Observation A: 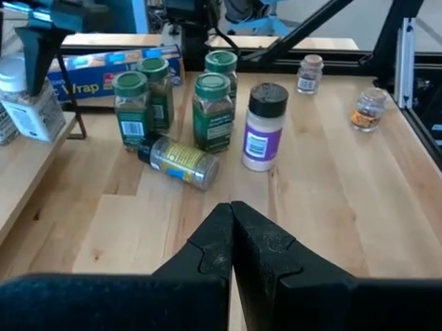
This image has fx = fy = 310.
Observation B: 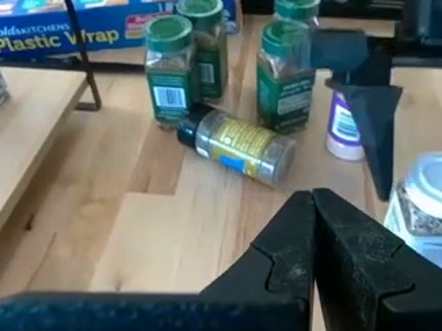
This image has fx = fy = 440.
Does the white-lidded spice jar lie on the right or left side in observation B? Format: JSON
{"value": "right"}
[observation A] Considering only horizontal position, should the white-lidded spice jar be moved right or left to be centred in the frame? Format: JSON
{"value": "right"}
